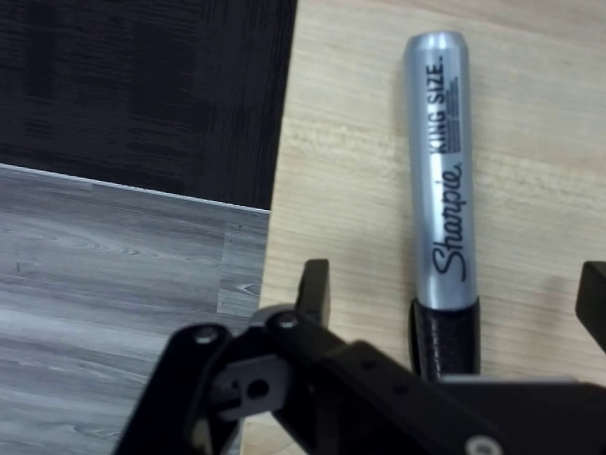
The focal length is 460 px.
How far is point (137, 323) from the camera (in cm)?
108.8
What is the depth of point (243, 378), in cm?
11.1
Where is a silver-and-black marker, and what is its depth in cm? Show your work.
Pixel: (443, 323)
Endpoints: (413, 205), (473, 204)
Size in the image = √((473 − 413)² + (205 − 204)²) = 60 px
Physical size ≈ 1.9 cm
Depth = focal length × physical size ÷ size in the image = 460 × 1.9 ÷ 60 = 14.6 cm
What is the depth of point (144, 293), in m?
1.069
